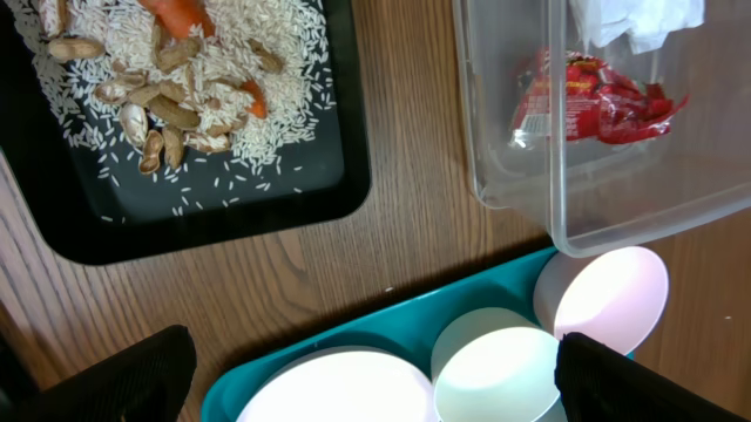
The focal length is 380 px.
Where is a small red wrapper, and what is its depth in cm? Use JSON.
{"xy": [622, 110], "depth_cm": 29.8}
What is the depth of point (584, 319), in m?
0.377
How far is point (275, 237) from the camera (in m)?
0.281
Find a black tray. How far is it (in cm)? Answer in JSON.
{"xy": [68, 197], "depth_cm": 22.5}
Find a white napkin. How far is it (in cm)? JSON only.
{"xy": [645, 19], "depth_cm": 25.4}
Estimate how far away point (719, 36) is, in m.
0.327
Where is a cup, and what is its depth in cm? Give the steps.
Location: (601, 293)
Edges: (538, 279), (663, 308)
Size in the image = sqrt((663 - 538)^2 + (308 - 279)^2) = 128 px
Real size: about 12.2 cm
Depth = focal length * real size / size in the image = 380 * 12.2 / 128 = 36.2 cm
